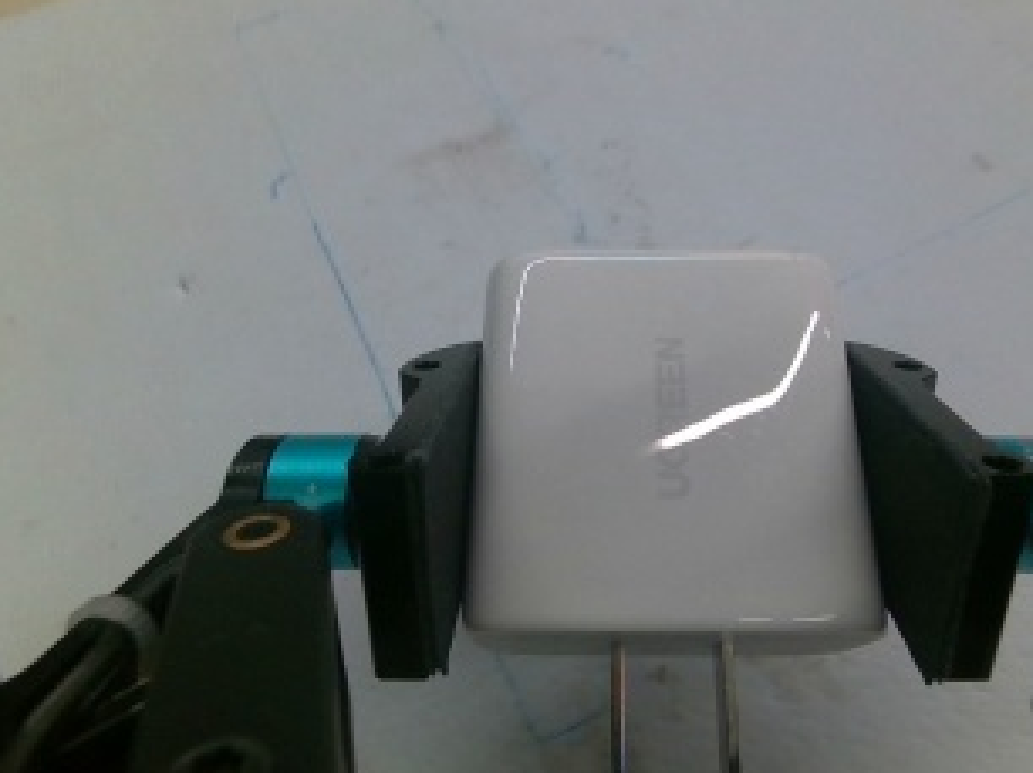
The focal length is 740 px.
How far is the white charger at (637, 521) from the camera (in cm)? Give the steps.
Actual span ~ 4.1 cm
Edge pixels: (474, 521), (865, 521)
Span in the image = 865 - 474 = 391 px
Distance = focal length * actual span / span in the image = 740 * 4.1 / 391 = 7.8 cm
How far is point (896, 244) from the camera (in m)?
0.161
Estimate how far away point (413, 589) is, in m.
0.064
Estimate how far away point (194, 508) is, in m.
0.143
